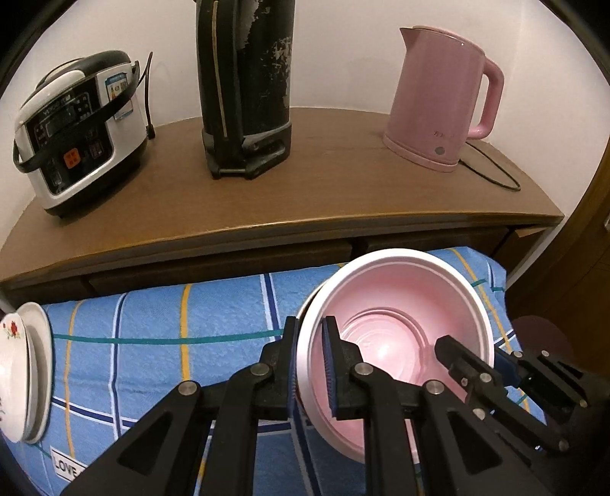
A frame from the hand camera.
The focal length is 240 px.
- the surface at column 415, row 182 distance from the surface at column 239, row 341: 11.0 in
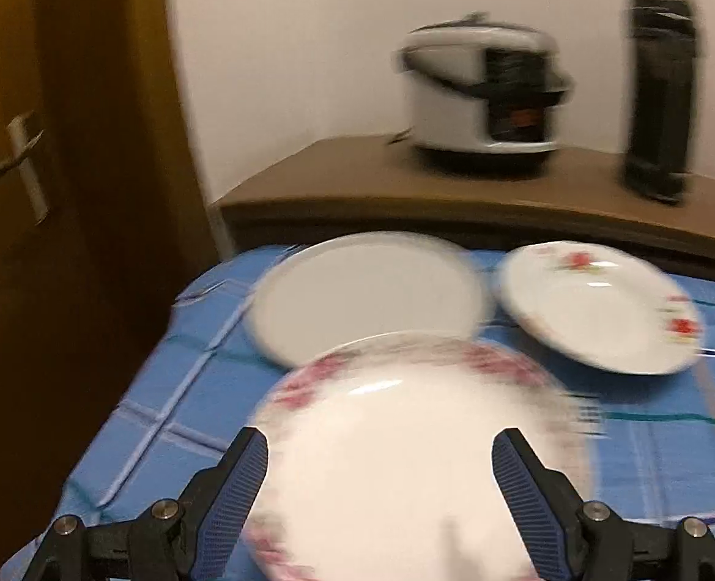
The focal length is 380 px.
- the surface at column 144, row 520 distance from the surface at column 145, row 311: 21.1 in
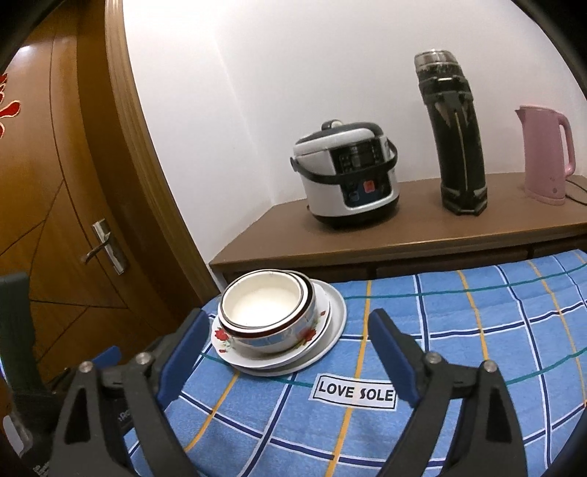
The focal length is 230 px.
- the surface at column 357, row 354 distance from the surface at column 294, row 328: 3.5 in
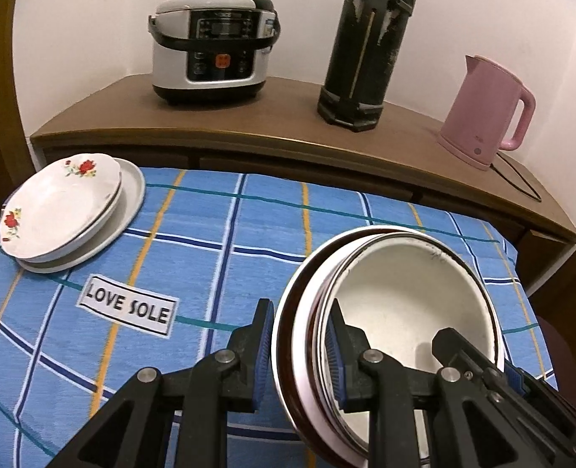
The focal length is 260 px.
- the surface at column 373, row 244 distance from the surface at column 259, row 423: 5.5 in
